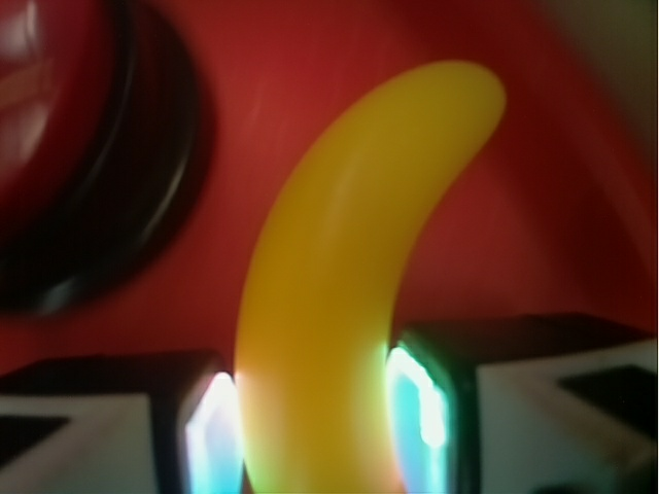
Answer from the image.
distance camera the spot at pixel <465, 223>
No need to be exact.
7 centimeters
distance from the spot at pixel <317, 63> to the spot at pixel <465, 223>? No need to be exact.
5 centimeters
What depth does the camera see the spot at pixel <356, 37> at? No need to be exact.
8 centimeters
Work out how far the spot at pixel <244, 168> is from the spot at pixel <310, 18>. No need to be exact.
4 centimeters
How far does the camera sit from the spot at pixel <317, 63>? No need to be exact.
8 centimeters
In this picture, how far from the camera is the spot at pixel <464, 253>? No need to be exact.
7 centimeters
